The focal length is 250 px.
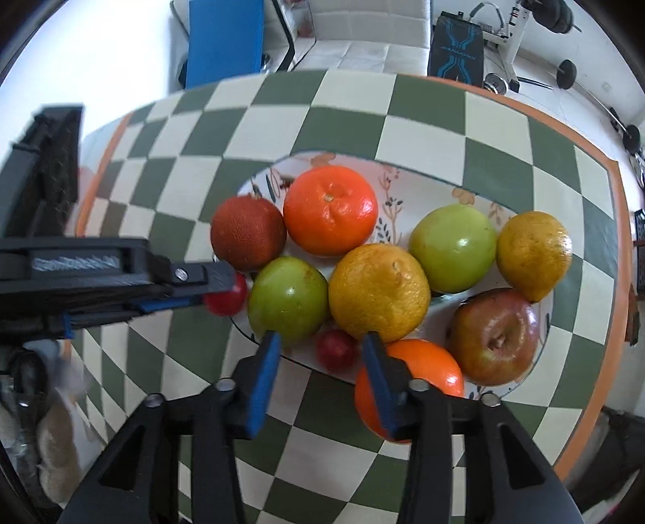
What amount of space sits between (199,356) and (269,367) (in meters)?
0.166

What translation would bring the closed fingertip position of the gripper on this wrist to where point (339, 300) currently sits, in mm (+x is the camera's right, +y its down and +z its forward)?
(9, -22, 7)

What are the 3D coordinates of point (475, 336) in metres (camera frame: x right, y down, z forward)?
(0.086, 0.035, 0.115)

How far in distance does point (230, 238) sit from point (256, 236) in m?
0.019

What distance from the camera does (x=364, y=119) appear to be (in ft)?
0.681

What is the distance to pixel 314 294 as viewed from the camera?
0.507 ft

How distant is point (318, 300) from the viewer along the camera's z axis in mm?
155

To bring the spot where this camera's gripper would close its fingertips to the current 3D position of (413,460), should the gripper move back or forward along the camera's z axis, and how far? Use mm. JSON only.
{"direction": "back", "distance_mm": 80}

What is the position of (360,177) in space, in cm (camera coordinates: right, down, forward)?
(2.7, -6.6, 15.9)

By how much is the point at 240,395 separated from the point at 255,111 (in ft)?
0.941

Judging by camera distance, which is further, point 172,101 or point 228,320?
point 172,101

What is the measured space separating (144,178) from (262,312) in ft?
0.970

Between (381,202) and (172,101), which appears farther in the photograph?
(172,101)

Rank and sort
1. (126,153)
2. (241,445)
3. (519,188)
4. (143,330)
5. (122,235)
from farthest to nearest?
(126,153)
(122,235)
(143,330)
(241,445)
(519,188)

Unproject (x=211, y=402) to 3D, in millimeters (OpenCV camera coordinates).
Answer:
(-36, 42, 68)

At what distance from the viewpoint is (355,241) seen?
15.8 centimetres

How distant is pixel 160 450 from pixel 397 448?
19.7cm

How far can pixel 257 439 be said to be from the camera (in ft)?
0.652

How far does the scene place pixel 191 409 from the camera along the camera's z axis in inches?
2.71

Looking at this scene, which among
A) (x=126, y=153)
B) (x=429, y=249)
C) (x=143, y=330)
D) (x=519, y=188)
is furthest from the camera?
(x=126, y=153)

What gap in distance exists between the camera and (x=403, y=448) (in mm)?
170

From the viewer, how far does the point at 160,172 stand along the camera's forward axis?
26.4cm

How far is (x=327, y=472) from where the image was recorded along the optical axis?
0.595 feet

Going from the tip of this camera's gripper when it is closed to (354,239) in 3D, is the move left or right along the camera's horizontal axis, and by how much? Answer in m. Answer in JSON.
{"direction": "right", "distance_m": 0.021}

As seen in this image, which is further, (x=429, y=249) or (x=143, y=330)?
(x=143, y=330)

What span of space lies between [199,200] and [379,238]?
0.630 feet

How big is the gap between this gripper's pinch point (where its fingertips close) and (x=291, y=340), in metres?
0.035
